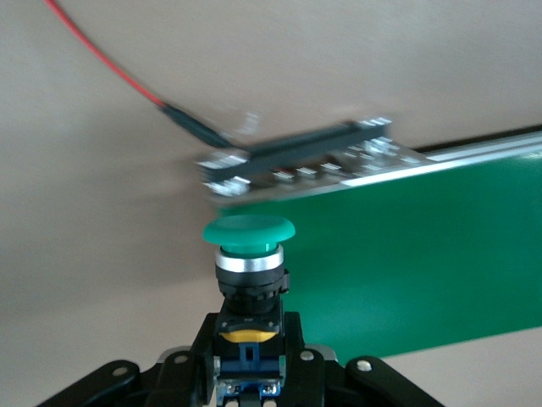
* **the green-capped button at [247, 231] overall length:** 37 millimeters
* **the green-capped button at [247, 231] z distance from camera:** 129 millimeters
